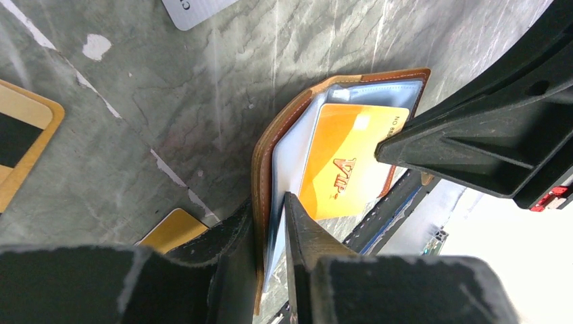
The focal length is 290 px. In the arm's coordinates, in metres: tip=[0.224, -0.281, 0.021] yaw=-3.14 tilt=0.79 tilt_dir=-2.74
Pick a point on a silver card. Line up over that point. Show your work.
Silver card: pixel (190, 13)
Going straight down, the gripper lands at: (258, 186)
Gap right in the image ≈ -0.027 m
Gap up in the image ≈ 0.086 m
Image right, in the arm's axes = (cos(yaw), sin(yaw)) = (cos(-3.14), sin(-3.14)) = (-1.000, -0.002)
Image up, in the arm's axes = (-sin(yaw), cos(yaw)) = (0.002, -1.000)
Move = gap right × image right + gap up × image up = -0.027 × (-1.000, -0.002) + 0.086 × (0.002, -1.000) = (0.027, -0.086) m
New position = tip + move = (0.224, -0.281) + (0.027, -0.086) = (0.251, -0.367) m
Length of the move = √(0.027² + (-0.086)²) = 0.090 m
Already lined up (within 0.02 m)? 0.090 ≥ 0.02, so no
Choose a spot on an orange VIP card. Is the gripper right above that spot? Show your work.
Orange VIP card: pixel (344, 175)
Going straight down, the gripper lands at: (258, 186)
Gap right in the image ≈ 0.058 m
Gap up in the image ≈ -0.014 m, ignoring height (the point only appears above the landing spot because of the viewpoint)
Image right, in the arm's axes = (cos(yaw), sin(yaw)) = (cos(-3.14), sin(-3.14)) = (-1.000, -0.002)
Image up, in the arm's axes = (-sin(yaw), cos(yaw)) = (0.002, -1.000)
Move = gap right × image right + gap up × image up = 0.058 × (-1.000, -0.002) + (-0.014) × (0.002, -1.000) = (-0.058, 0.014) m
New position = tip + move = (0.224, -0.281) + (-0.058, 0.014) = (0.166, -0.267) m
Length of the move = √((-0.058)² + 0.014²) = 0.060 m
Lined up (within 0.02 m)? 0.060 ≥ 0.02, so no
